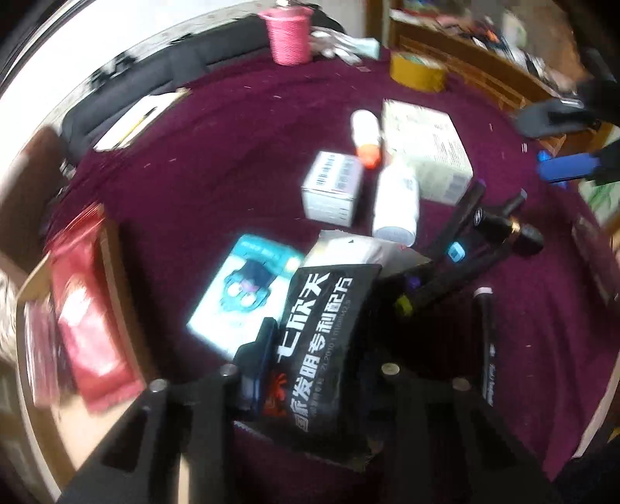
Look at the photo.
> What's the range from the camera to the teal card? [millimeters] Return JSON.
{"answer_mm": 143}
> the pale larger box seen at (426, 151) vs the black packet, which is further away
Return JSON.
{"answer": "pale larger box"}
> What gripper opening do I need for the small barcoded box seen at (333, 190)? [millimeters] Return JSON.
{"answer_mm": 39}
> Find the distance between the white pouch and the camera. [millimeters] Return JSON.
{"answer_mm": 114}
